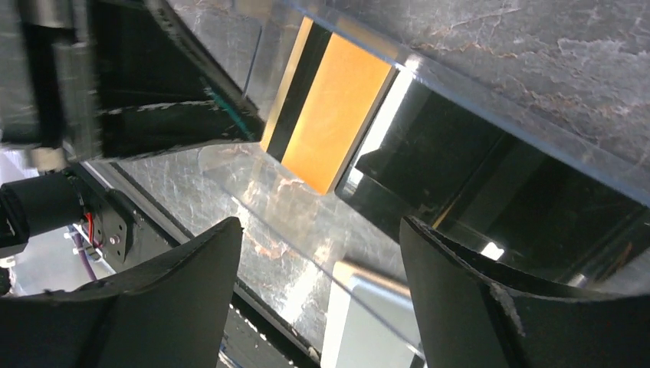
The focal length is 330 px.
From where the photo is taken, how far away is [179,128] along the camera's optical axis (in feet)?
0.508

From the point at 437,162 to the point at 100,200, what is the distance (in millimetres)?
361

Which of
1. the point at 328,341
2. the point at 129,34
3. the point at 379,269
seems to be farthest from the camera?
the point at 328,341

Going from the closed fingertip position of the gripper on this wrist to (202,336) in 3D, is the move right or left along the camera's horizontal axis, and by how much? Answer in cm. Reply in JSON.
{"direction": "left", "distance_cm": 3.6}

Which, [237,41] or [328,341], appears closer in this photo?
[237,41]

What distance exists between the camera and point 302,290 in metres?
0.249

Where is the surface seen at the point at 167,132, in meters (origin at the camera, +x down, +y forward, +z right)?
(-0.025, 0.153, -0.072)

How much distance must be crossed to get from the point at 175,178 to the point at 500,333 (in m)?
0.287

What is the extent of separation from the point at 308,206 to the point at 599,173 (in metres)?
0.153

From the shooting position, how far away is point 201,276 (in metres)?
0.100

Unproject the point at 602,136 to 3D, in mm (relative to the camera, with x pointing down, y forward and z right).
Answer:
(-20, 132, 113)

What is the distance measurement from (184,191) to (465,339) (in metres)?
0.267

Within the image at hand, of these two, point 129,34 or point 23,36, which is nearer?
point 23,36

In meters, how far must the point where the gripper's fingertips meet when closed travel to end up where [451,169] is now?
0.073

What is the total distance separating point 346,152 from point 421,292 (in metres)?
0.095

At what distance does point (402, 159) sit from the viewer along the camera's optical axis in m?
0.179

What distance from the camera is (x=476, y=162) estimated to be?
160mm

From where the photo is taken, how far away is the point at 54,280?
0.561 metres

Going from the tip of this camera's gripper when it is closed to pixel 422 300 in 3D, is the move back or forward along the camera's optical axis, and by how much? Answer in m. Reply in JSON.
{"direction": "back", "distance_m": 0.032}

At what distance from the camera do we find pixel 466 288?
0.267 feet

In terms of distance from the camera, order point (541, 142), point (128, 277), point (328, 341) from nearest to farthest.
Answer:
point (128, 277), point (541, 142), point (328, 341)

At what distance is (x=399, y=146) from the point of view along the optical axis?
7.03 inches

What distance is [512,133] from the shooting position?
14.9 centimetres

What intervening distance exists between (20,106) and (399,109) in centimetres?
15.3

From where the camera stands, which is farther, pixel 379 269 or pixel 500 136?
pixel 379 269

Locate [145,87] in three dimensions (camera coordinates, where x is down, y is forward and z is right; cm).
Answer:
(-4.0, 13.6, -7.3)

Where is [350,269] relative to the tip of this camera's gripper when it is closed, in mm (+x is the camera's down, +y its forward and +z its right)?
(38, 68, 19)
